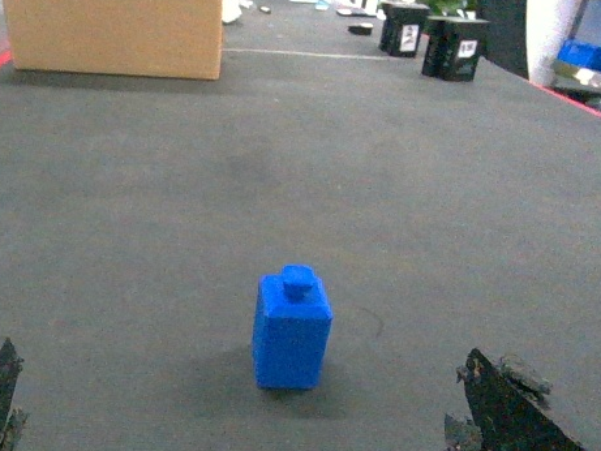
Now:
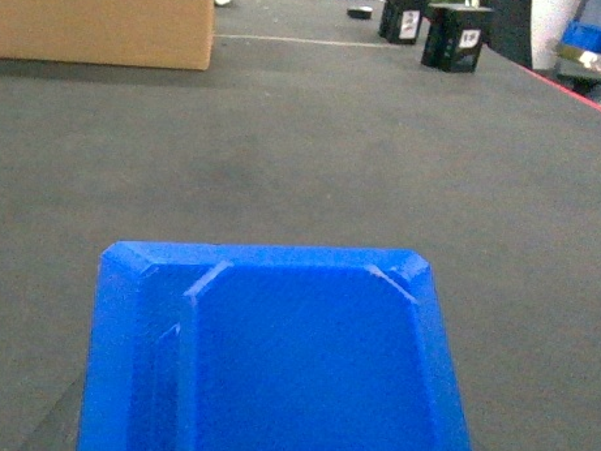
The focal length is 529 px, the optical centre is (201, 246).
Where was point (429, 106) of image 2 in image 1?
[431, 110]
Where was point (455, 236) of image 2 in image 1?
[460, 220]
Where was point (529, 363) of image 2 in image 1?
[533, 323]
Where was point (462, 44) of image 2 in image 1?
[460, 54]
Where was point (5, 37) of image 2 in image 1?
[26, 49]
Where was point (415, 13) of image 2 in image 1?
[414, 27]
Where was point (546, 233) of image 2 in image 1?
[546, 217]
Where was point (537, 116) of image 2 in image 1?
[535, 118]
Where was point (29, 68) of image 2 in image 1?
[48, 78]
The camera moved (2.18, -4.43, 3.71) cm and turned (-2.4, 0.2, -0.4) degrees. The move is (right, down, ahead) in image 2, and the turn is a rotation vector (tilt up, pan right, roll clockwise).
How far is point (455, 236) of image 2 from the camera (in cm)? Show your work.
Match in image 1: (460, 220)
Lens distortion: small
With the camera's turn undone = (460, 220) rotated by (2.4, -0.2, 0.4) degrees = (459, 200)
Disparity in y = 200 - 236 = -36 px
Pixels from centre = 200 - 246 = -46 px
Depth = (focal length × move down - pixels from centre × move ahead) / disparity = (529 × (-4.43) - (-46) × 3.71) / (-36) = (-2343.47 - (-170.66)) / (-36) = -2172.81 / (-36) = 60.4 cm
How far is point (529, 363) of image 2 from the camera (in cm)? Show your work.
Match in image 1: (533, 323)
Lens distortion: small
With the camera's turn undone = (533, 323) rotated by (2.4, -0.2, 0.4) degrees = (528, 303)
Disparity in y = 303 - 363 = -60 px
Pixels from centre = 303 - 246 = 57 px
Depth = (focal length × move down - pixels from centre × move ahead) / disparity = (529 × (-4.43) - 57 × 3.71) / (-60) = (-2343.47 - 211.47) / (-60) = -2554.94 / (-60) = 42.6 cm
